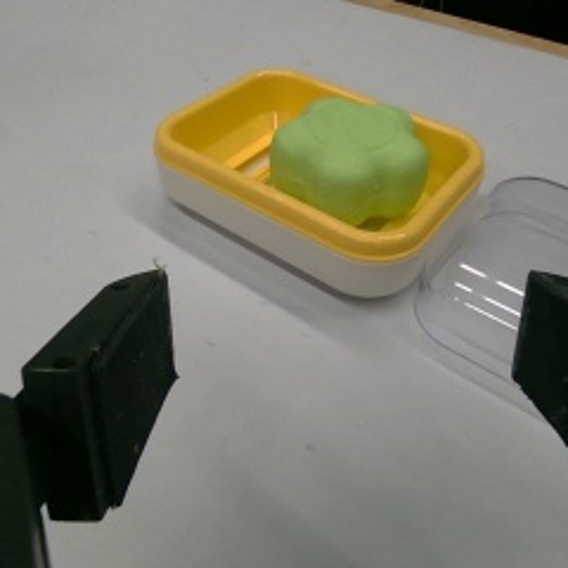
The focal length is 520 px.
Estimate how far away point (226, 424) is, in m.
0.169
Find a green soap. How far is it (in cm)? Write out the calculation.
Position in the image: (346, 155)
Opposite edges: (270, 153), (425, 170)
Span in the image = sqrt((425 - 270)**2 + (170 - 153)**2) = 156 px
Physical span ~ 6.3 cm
Distance from the camera = focal length * physical span / span in the image = 520 * 6.3 / 156 = 21.0 cm
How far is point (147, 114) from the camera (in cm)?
30.4
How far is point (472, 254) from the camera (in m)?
0.223
